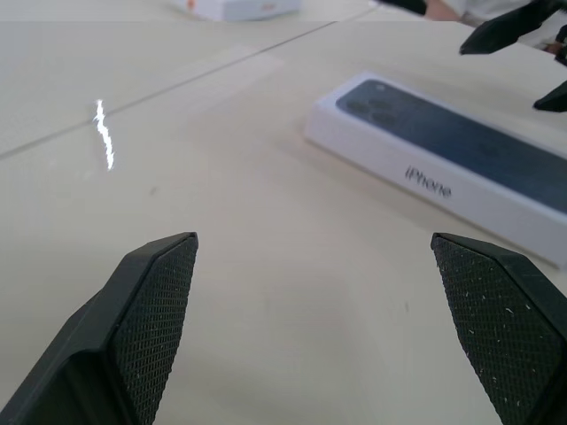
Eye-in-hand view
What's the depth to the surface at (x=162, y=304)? approximately 7.5 centimetres
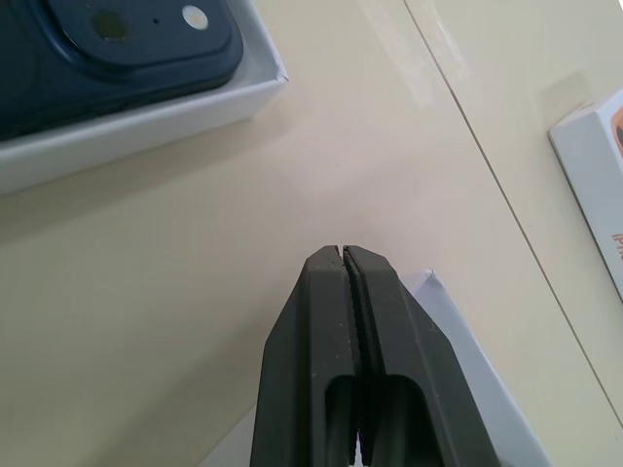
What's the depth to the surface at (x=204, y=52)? approximately 9.7 centimetres
